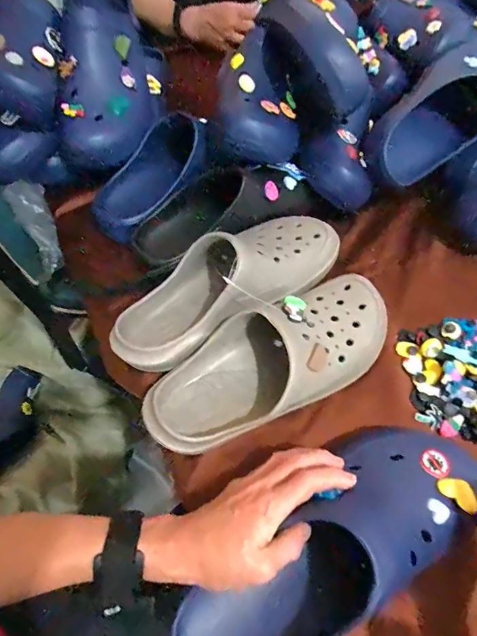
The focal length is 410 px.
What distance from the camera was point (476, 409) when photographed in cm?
43.8

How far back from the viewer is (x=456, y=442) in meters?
0.434

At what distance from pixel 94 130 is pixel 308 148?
11.59 inches

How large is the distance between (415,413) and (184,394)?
9.97 inches

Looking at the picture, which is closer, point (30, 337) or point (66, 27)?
point (66, 27)

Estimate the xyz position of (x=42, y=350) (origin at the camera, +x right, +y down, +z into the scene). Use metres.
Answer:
(-0.545, 0.090, 1.128)

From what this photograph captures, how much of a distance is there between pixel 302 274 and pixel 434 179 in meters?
0.249

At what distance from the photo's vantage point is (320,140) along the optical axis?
0.552 meters

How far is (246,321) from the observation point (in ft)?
1.461

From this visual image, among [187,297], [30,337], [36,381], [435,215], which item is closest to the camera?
[187,297]

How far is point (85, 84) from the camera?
53.3 centimetres

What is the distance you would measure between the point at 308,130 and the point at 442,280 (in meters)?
0.277

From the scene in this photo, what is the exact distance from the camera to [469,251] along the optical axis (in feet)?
1.852

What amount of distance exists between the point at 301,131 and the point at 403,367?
1.110 feet

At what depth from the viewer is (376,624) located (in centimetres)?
35.8

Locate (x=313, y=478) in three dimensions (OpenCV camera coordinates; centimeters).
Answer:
(6.2, 13.2, 33.6)

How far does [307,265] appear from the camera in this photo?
48.3 cm

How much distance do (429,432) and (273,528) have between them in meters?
0.217

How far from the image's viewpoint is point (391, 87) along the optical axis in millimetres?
616

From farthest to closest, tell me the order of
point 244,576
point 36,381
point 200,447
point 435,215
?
point 36,381 > point 435,215 > point 200,447 > point 244,576

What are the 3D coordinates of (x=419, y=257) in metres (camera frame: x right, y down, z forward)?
(0.257, -0.086, 0.576)

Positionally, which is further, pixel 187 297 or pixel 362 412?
pixel 187 297

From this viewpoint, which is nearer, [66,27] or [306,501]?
[306,501]
